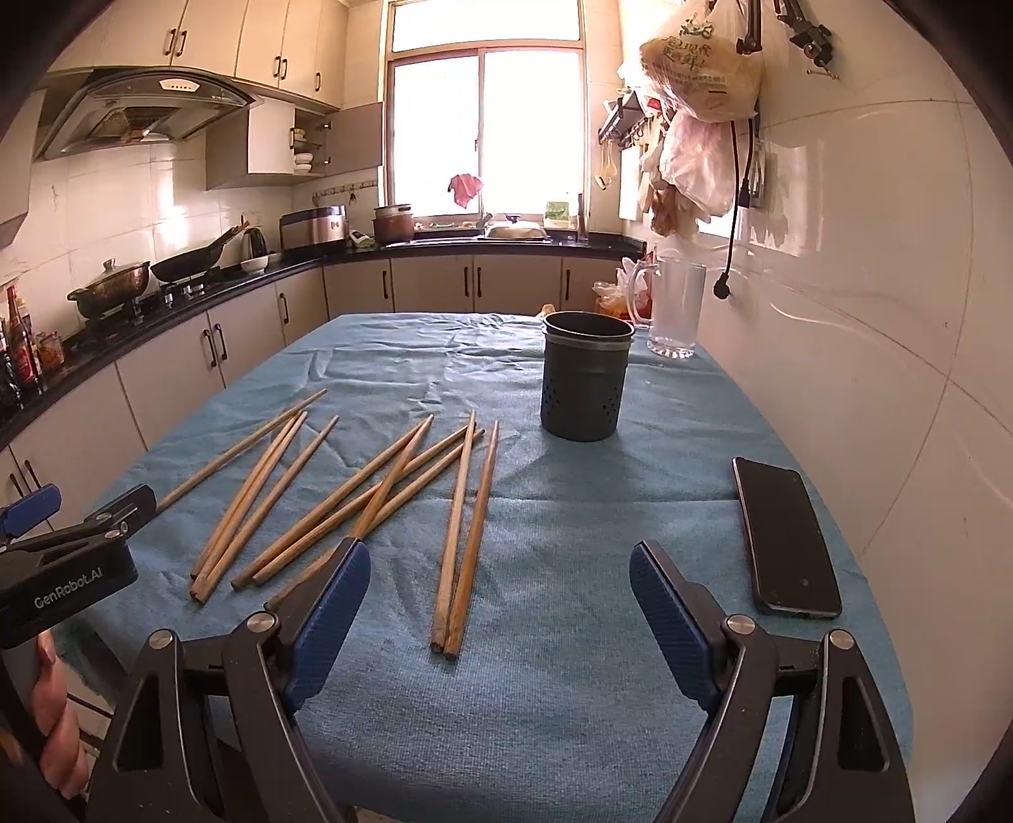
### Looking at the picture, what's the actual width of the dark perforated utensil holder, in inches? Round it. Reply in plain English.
I'd estimate 3 inches.

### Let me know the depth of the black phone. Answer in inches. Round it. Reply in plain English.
9 inches or so.

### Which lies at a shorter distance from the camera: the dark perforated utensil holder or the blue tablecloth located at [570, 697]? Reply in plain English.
It looks like the blue tablecloth is nearer.

